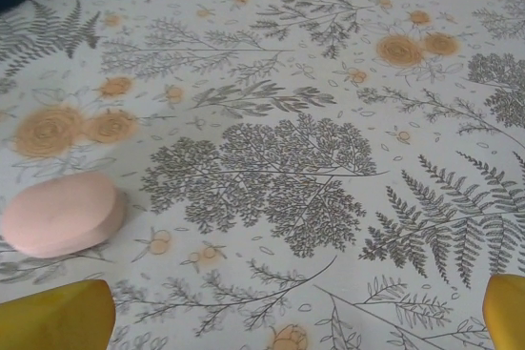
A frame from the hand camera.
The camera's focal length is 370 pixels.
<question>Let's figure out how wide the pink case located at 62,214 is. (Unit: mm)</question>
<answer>43</answer>
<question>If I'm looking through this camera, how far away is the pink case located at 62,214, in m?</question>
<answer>0.20</answer>
